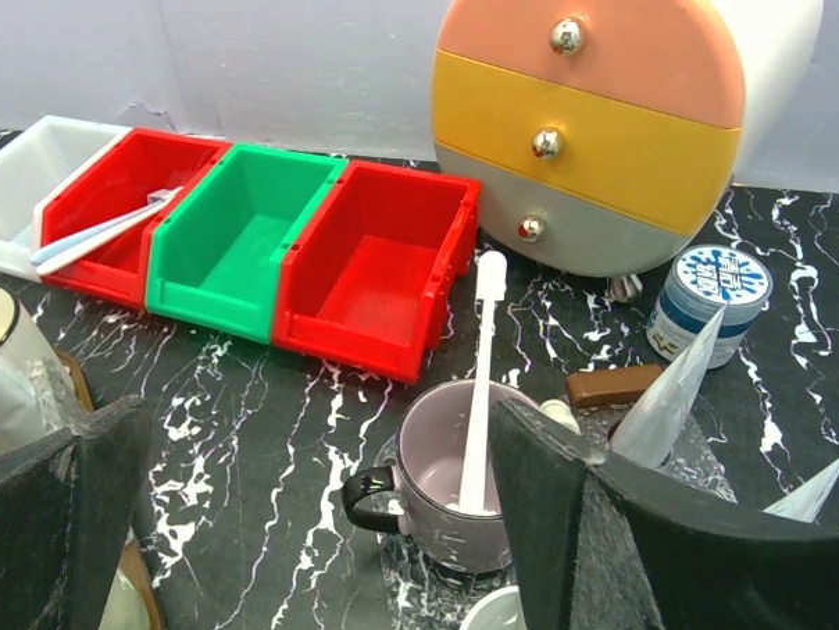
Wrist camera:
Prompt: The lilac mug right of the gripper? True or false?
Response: True.

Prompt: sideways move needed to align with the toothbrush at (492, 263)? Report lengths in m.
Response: Right by 0.091 meters.

